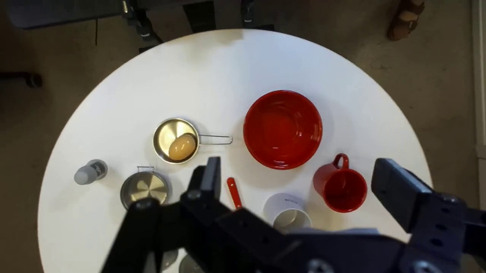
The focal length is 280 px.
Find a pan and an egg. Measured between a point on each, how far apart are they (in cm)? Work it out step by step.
Pan: at (166, 134), depth: about 61.0 cm
Egg: at (183, 147), depth: about 60.6 cm
Offset across the image: about 4.7 cm
Depth offset = 61.0 - 60.6 = 0.4 cm
Distance = sqrt(offset across the image^2 + depth offset^2) = sqrt(4.7^2 + 0.4^2) = 4.7 cm
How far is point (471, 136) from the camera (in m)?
1.37
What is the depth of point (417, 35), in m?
1.32
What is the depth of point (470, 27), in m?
1.33
